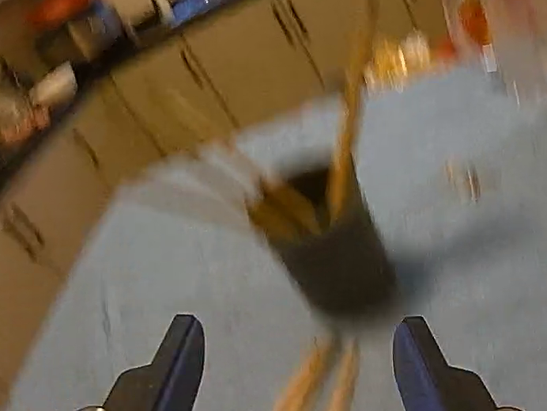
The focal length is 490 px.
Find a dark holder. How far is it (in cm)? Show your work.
Pixel: (341, 267)
Edges: (282, 262), (374, 224)
Size in the image = sqrt((374 - 282)^2 + (262 - 224)^2) = 100 px
Actual size ≈ 6.7 cm
Distance = focal length * actual size / size in the image = 490 * 6.7 / 100 = 32.8 cm
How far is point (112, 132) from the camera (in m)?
1.663
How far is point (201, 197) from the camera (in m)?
0.610
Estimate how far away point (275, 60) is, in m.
1.599
